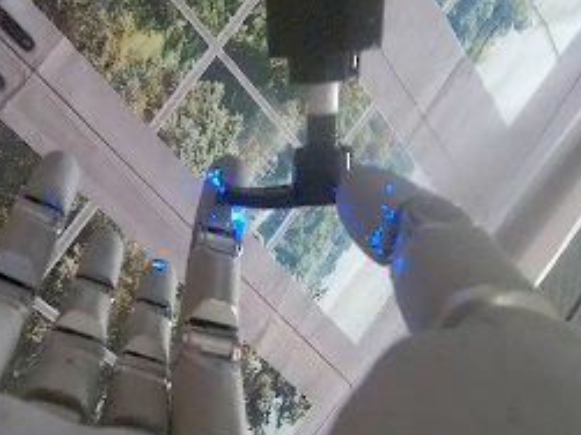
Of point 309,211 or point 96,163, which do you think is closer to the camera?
point 96,163

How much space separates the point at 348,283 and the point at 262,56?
0.293 m

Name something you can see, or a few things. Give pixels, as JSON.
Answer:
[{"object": "black nozzle", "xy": [315, 31]}]

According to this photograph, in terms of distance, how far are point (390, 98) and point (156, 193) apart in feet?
1.107

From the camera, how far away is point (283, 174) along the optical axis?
0.664m

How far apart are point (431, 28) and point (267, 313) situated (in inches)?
16.15

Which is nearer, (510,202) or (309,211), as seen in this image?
(309,211)

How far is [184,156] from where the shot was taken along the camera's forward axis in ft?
1.955

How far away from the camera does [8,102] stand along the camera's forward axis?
49.8cm

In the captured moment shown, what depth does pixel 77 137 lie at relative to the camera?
0.534 metres

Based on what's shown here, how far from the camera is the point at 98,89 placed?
54.3 centimetres

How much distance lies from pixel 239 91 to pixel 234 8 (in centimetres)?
8.2

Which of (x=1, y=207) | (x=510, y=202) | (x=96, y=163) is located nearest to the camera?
(x=1, y=207)

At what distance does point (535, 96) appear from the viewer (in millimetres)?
869

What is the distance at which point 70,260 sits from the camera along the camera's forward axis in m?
0.535

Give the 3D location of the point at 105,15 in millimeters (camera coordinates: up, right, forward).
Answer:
(188, -193, 545)

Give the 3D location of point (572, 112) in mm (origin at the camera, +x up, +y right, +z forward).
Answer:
(141, 432, 914)

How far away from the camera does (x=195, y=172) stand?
60.4cm
